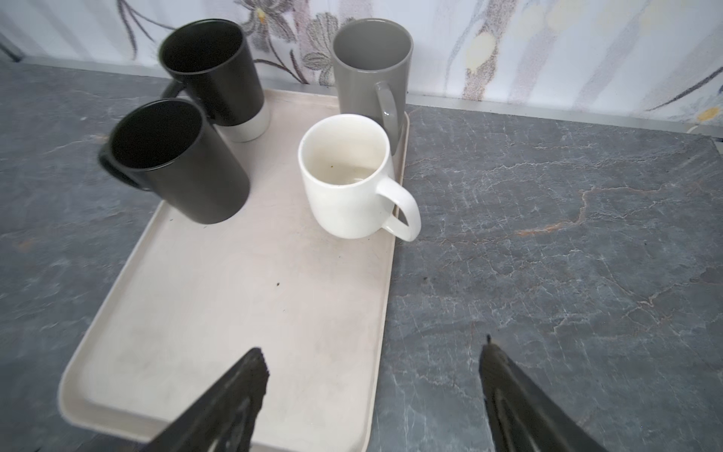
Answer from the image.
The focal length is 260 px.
### Please provide the camera-relative position of the white mug as an (x, y, z) triple in centimeters, using the convention x right, y down, z forward.
[-1.3, -1.9, 21.1]

